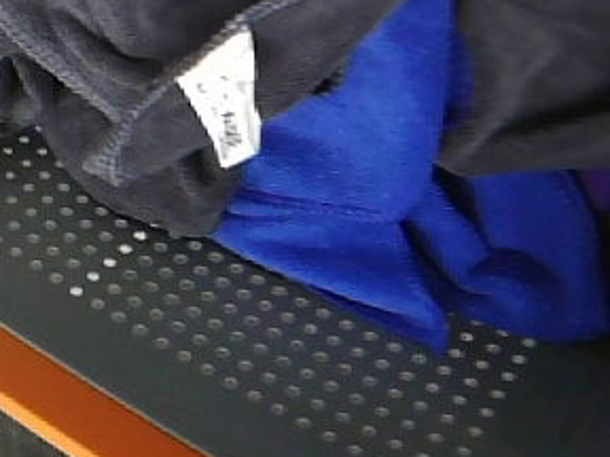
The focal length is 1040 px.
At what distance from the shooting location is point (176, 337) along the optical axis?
0.385 meters

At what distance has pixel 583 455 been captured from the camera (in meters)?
0.356

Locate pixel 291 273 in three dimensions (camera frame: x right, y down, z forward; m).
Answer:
(-0.005, 0.018, 0.406)

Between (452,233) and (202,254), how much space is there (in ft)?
0.324

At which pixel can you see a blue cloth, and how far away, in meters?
(407, 168), 0.339 meters

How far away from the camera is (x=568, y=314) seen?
406 millimetres

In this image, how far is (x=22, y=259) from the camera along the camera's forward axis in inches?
15.79

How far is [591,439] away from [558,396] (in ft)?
0.088

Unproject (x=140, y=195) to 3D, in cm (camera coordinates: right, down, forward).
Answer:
(-6.3, -1.3, 40.0)

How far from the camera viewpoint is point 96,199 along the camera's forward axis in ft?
1.411

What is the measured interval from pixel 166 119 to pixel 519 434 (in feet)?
0.548

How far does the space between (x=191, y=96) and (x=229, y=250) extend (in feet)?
0.422

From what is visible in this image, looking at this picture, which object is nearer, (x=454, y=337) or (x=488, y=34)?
(x=488, y=34)

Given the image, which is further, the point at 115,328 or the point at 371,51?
the point at 115,328

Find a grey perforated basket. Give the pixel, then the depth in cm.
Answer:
(259, 381), 37.6 cm

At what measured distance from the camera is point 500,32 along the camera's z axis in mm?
338

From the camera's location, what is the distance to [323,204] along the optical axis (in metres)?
0.363

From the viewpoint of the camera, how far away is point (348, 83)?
13.08 inches
